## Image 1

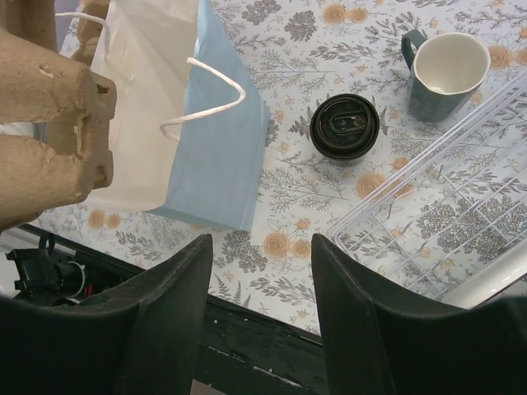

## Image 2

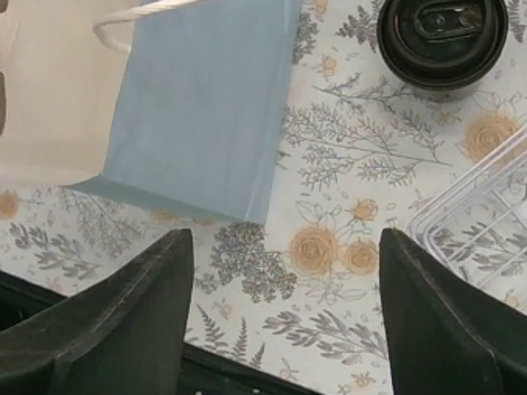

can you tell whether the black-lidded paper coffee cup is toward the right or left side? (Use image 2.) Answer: right
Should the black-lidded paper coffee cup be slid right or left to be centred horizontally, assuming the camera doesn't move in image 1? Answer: left
